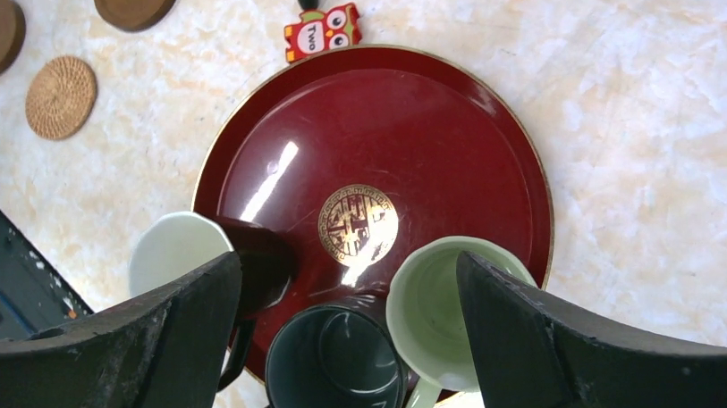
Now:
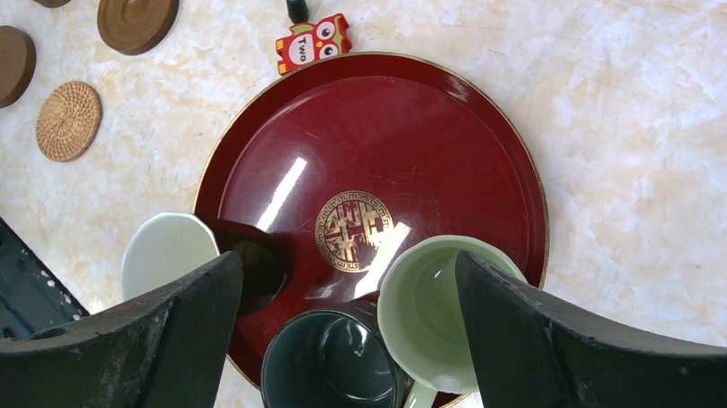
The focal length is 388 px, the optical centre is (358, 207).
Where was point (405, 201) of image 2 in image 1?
[411, 197]
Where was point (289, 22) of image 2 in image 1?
[298, 8]
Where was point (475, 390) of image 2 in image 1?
[476, 388]
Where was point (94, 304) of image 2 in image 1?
[86, 289]
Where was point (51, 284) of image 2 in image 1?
[40, 266]
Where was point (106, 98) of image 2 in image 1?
[102, 76]
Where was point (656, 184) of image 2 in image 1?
[658, 192]
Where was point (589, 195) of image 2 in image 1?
[593, 200]
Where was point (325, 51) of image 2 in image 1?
[336, 41]
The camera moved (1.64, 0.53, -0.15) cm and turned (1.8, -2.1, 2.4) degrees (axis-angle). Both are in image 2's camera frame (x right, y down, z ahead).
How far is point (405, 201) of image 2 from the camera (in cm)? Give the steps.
Same point in image 1: (411, 197)
Lens distortion: small
Without the rotation = (411, 197) rotated by (-1.8, 2.1, -2.4) degrees = (425, 207)
Disparity in x = 425 - 405 = 20 px
Pixels from centre = 425 - 358 = 67 px
Depth = (focal length * move right - pixels from centre * move ahead) / disparity = (388 * 1.64 - 67 * (-0.15)) / 20 = (636.32 - (-10.05)) / 20 = 646.37 / 20 = 32.3 cm
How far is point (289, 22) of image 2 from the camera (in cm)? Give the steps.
Same point in image 1: (298, 8)
Lens distortion: small
Without the rotation = (298, 8) rotated by (-1.8, 2.1, -2.4) degrees = (305, 26)
Disparity in x = 305 - 289 = 16 px
Pixels from centre = 305 - 358 = -53 px
Depth = (focal length * move right - pixels from centre * move ahead) / disparity = (388 * 1.64 - (-53) * (-0.15)) / 16 = (636.32 - 7.95) / 16 = 628.37 / 16 = 39.3 cm
